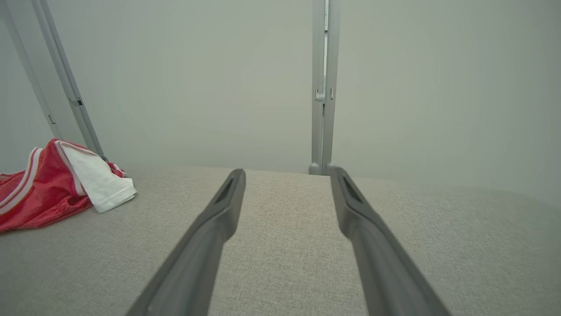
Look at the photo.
How far does point x=150, y=95 lie from the point of view of this shot? A rough figure will do.

730 mm

Between point x=524, y=159 and point x=82, y=302, which is nearer the lens?

Point x=82, y=302

Between point x=81, y=78 and point x=82, y=302, how far is it? A rough figure will do.

871 mm

please estimate depth for point x=285, y=237
A rough figure will do.

290 mm

Let me know whether point x=81, y=78 is farther from the camera than 340 mm. Answer yes or no.

Yes

camera distance: point x=515, y=299 less than point x=470, y=30? Answer yes or no.

Yes

